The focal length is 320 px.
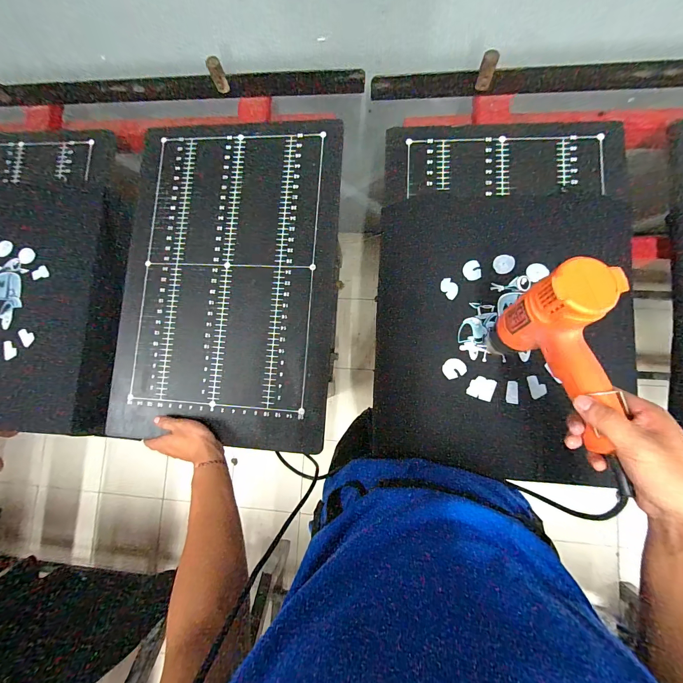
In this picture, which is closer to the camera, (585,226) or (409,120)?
(585,226)

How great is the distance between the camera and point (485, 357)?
531 millimetres

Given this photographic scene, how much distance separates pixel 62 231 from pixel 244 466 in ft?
3.70

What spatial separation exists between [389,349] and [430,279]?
140mm

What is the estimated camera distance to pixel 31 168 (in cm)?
69.7

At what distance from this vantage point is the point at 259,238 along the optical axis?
61.2cm

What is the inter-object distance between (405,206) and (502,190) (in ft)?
0.55

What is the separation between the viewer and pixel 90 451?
1615mm

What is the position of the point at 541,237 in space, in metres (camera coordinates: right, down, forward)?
(0.337, -0.174, 0.547)

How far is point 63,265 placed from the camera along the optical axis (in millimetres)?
685

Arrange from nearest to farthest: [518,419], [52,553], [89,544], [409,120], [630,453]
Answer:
[630,453], [518,419], [409,120], [89,544], [52,553]

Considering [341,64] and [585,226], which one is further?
[341,64]

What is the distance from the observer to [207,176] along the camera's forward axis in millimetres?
615

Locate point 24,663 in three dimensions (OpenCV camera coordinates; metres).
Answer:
(-0.926, 0.939, 0.949)

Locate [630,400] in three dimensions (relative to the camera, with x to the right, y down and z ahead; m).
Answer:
(0.273, 0.056, 0.307)

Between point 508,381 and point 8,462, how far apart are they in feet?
7.94

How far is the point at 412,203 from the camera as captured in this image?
57.7 cm

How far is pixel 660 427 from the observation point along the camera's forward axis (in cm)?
28.2

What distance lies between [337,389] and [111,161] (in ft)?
3.52

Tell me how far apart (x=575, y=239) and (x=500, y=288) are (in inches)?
5.81

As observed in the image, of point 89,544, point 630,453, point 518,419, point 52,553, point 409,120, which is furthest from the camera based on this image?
point 52,553

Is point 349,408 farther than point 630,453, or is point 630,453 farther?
point 349,408

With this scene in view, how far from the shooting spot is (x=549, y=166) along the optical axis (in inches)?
22.17
